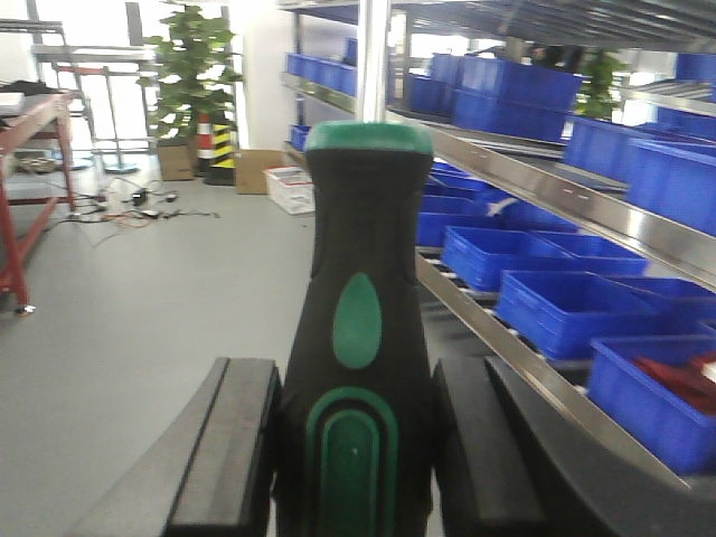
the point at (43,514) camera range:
151.3 cm.
